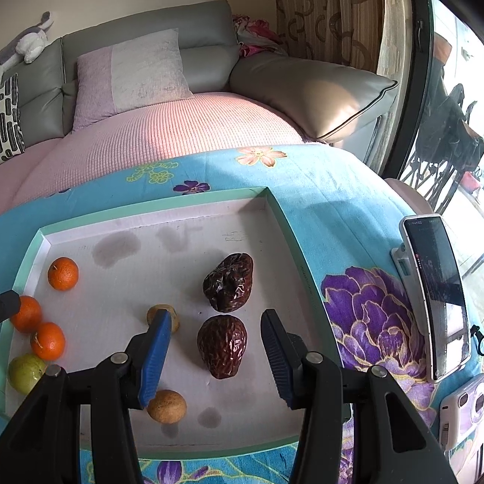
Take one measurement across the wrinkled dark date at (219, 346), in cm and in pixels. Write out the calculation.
Real size: about 3.3 cm
Opposite edges: (199, 353), (247, 339)
Apparent size = sqrt((247 - 199)^2 + (353 - 339)^2) = 50 px
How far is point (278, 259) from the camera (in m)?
0.21
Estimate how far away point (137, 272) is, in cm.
21.6
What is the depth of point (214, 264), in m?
0.21
